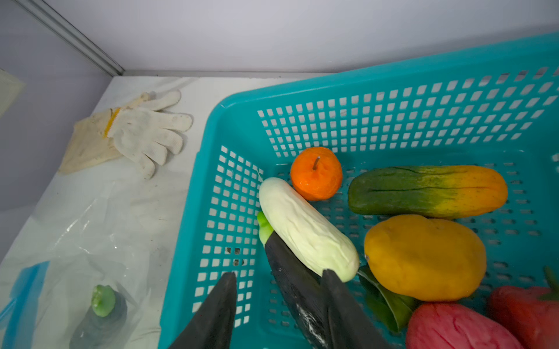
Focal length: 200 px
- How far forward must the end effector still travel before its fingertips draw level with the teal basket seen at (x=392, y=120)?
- 13.2 centimetres
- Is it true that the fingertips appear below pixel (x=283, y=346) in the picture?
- no
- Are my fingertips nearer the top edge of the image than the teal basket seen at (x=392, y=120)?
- no
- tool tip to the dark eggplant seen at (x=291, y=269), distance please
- 11.4 centimetres
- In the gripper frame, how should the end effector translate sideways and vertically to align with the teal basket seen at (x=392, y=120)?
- 11.9 centimetres right / 4.0 centimetres up
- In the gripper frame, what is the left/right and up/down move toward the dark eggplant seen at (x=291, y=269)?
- 1.7 centimetres right / 8.6 centimetres down
